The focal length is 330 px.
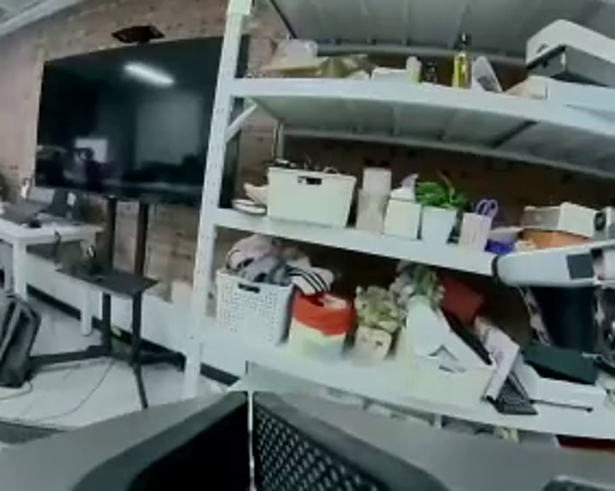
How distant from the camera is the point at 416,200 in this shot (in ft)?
3.13

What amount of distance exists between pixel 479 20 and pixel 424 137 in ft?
1.74

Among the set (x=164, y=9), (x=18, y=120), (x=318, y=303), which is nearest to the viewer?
(x=318, y=303)

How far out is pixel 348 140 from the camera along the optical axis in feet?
4.99

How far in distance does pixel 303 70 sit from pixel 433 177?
78.3 centimetres

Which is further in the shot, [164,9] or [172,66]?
[164,9]

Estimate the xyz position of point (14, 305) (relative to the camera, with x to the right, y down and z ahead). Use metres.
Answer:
(-1.513, 0.337, 1.292)

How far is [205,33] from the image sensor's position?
1.66 m

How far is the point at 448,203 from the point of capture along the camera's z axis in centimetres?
95.0

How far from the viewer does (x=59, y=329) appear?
73.74 inches

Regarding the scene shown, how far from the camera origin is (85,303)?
1.90m

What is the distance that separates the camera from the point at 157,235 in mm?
1876

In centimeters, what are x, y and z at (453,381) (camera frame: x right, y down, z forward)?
(40.3, 36.9, 84.6)

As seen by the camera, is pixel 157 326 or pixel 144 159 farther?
pixel 157 326

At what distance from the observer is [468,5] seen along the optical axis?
0.96 meters

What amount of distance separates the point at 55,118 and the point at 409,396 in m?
1.99

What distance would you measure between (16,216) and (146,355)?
1179mm

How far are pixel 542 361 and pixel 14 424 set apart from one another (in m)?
1.37

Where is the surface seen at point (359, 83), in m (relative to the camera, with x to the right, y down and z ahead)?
(0.158, -0.460, 0.878)

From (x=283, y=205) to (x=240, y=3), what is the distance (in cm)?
71.6

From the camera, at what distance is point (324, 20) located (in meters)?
1.23

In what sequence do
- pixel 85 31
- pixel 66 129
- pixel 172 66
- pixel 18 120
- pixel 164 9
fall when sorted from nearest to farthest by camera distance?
pixel 172 66 < pixel 66 129 < pixel 164 9 < pixel 85 31 < pixel 18 120

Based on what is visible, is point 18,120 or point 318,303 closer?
point 318,303
